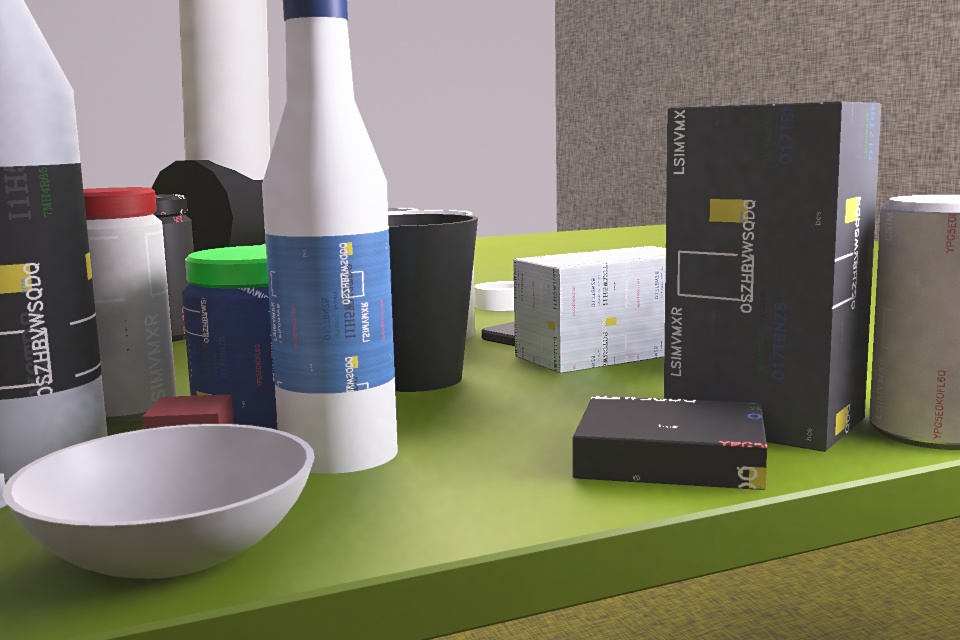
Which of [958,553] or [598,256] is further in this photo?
[958,553]

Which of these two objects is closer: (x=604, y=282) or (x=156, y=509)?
(x=156, y=509)

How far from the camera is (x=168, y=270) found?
77.3cm

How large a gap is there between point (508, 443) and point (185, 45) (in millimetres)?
541

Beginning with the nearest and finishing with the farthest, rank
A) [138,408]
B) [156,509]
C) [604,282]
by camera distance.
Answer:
[156,509]
[138,408]
[604,282]

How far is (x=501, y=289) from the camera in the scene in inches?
35.06

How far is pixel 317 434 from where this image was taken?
470 mm

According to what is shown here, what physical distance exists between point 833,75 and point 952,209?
3.87m

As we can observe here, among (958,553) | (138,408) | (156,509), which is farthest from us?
(958,553)

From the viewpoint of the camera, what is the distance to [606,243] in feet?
4.57

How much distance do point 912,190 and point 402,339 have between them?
3.59 meters

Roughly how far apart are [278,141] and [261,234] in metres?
0.45

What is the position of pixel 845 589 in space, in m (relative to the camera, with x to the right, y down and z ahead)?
(0.685, 0.505, 1.832)

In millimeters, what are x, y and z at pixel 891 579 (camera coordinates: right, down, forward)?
(786, 496, 1868)

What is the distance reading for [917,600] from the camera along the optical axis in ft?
5.85

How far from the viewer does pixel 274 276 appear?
466 millimetres

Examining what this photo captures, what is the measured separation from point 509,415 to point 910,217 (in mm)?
236

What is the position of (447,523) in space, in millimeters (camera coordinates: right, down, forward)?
(-14, 85, 409)

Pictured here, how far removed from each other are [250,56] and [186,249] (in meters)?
0.20

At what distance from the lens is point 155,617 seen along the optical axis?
33.5cm

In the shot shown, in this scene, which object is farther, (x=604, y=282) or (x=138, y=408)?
(x=604, y=282)

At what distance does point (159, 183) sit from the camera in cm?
88.1

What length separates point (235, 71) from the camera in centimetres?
85.9
